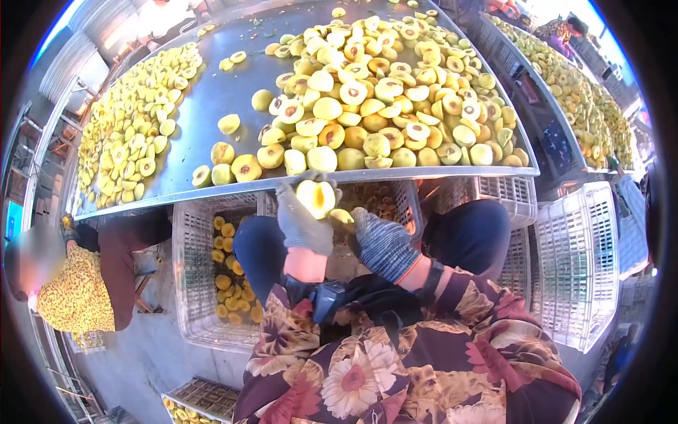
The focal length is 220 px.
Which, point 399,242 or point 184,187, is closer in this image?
point 399,242

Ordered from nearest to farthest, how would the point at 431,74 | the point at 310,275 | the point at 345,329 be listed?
the point at 310,275
the point at 345,329
the point at 431,74

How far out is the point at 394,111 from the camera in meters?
0.44

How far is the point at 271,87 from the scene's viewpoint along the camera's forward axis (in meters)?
0.56

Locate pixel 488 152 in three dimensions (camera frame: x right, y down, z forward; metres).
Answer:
(0.368, -0.145, 0.398)

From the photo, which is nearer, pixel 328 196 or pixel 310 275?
pixel 310 275

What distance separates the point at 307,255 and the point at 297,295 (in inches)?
2.35

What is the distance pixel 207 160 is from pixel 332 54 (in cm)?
44.1

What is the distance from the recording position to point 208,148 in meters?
0.52

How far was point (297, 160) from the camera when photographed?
435 millimetres

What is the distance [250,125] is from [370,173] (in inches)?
13.74

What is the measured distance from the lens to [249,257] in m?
0.39

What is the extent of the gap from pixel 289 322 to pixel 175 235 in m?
0.57

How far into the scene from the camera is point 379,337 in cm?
23.8

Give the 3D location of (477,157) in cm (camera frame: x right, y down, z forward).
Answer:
(34.3, -13.4, 41.6)

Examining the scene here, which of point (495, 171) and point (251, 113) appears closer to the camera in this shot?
point (495, 171)

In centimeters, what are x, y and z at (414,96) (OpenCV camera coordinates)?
(20.2, -28.7, 44.9)

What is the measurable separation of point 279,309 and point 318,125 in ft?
1.22

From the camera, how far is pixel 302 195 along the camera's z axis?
0.32 meters

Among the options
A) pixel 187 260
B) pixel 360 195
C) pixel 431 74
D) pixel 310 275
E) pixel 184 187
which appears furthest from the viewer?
pixel 360 195

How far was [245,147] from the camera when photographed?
0.51 m

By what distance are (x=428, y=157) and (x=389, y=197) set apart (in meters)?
0.35

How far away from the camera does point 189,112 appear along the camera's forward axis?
1.860 ft
